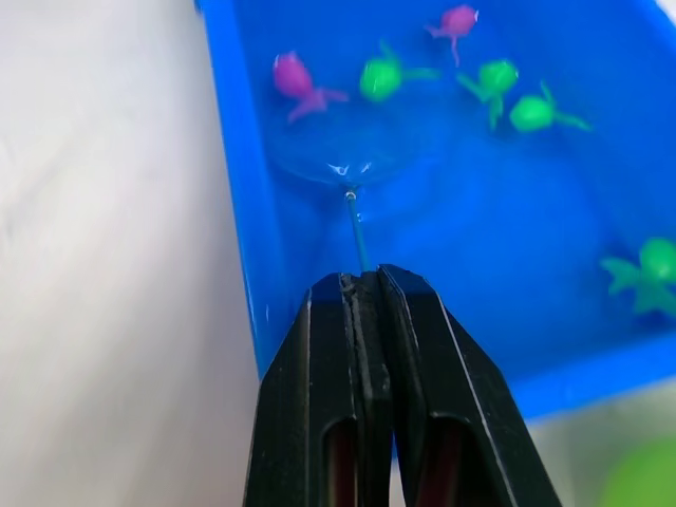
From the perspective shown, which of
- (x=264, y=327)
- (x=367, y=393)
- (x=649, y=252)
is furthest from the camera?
(x=649, y=252)

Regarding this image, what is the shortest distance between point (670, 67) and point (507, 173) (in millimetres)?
69

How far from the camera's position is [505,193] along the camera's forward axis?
190 mm

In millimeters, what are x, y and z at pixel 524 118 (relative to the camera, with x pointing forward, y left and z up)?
(197, -90, 63)

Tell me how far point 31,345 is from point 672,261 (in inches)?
9.89

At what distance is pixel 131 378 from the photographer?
159 millimetres

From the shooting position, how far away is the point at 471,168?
0.193 m

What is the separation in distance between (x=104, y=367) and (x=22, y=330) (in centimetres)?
3.6

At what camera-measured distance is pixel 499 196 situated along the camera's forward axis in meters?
0.189

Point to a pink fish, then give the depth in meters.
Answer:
(295,79), 0.187 meters

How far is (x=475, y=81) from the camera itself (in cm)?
20.9

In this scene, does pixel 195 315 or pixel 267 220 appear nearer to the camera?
pixel 267 220

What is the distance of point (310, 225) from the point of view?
0.176m

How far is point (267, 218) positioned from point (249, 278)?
0.76 inches

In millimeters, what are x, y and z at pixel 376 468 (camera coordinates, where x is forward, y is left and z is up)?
(61, -6, -32)

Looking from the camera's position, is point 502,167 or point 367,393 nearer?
point 367,393

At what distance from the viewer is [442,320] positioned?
0.225 feet

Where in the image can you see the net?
(357,237)

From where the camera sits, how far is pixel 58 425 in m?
0.149
